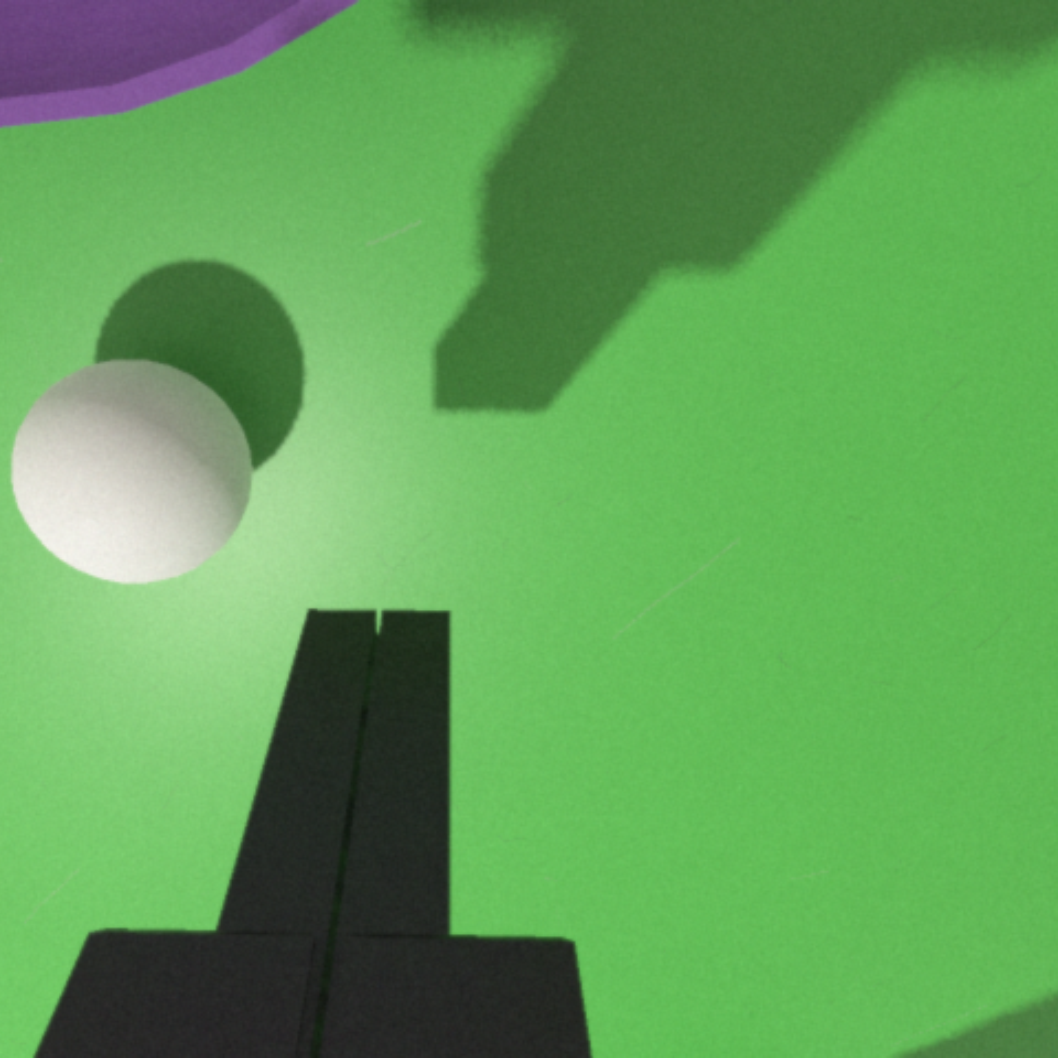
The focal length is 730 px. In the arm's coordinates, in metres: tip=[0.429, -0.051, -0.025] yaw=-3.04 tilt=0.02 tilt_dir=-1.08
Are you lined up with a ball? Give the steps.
Ball: at (131, 470)
Going straight down, the gripper lands at: (401, 499)
Offset right in the image ≈ -0.039 m
Offset up in the image ≈ 0.023 m
Image right, in the arm's axes = (cos(yaw), sin(yaw)) = (cos(-3.04), sin(-3.04)) = (-0.995, -0.101)
Image up, in the arm's axes = (-sin(yaw), cos(yaw)) = (0.101, -0.995)
Move = offset right × image right + offset up × image up = -0.039 × (-0.995, -0.101) + 0.023 × (0.101, -0.995) = (0.041, -0.019) m
Target = tip + move = (0.429, -0.051) + (0.041, -0.019) = (0.470, -0.070) m
Length of the move = √(0.041² + (-0.019)²) = 0.045 m
Lined up (within 0.02 m)? 0.045 ≥ 0.02, so no
